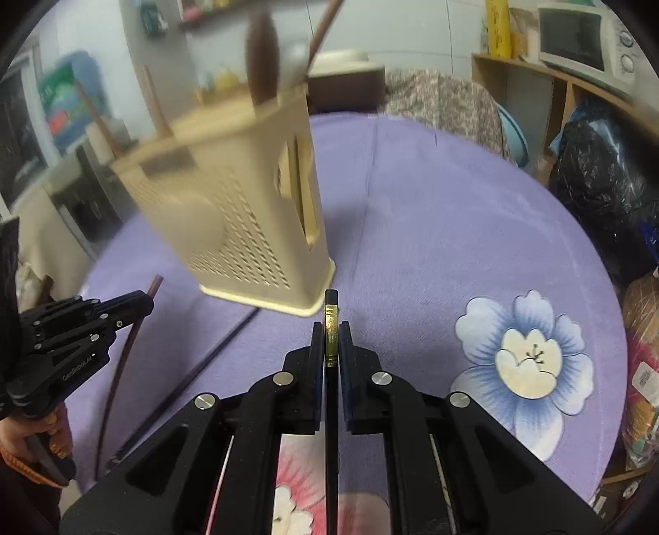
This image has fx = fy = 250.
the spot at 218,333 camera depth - 0.200 m
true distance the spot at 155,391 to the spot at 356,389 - 0.200 m
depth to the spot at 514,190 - 0.260 m
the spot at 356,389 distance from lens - 0.073 m
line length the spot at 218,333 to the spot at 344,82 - 0.633 m
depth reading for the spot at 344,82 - 0.525 m
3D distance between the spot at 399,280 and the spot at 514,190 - 0.224 m
